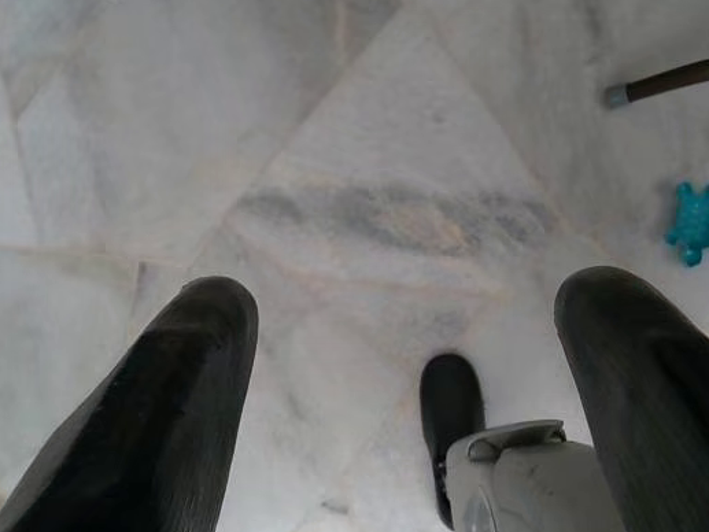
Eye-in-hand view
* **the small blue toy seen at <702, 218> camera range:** 59 centimeters
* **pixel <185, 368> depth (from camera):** 7 centimeters
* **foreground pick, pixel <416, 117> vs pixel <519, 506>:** pixel <519, 506>
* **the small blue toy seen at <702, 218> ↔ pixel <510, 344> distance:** 25 centimeters
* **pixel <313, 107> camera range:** 69 centimeters
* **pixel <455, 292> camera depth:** 64 centimeters
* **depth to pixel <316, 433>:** 65 centimeters
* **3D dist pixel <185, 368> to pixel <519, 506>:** 22 centimeters
